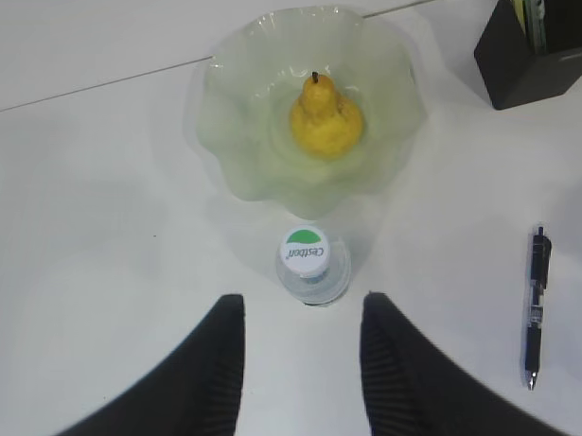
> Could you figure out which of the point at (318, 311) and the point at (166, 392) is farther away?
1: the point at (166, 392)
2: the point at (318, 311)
2
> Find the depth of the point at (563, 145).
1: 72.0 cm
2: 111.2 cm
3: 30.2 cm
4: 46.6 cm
4
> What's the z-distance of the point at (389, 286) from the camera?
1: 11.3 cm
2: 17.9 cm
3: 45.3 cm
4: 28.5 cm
3
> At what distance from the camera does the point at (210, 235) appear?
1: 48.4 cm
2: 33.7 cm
1
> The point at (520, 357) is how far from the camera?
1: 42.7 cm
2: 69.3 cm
1
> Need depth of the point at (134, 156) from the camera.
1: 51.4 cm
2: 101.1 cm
1
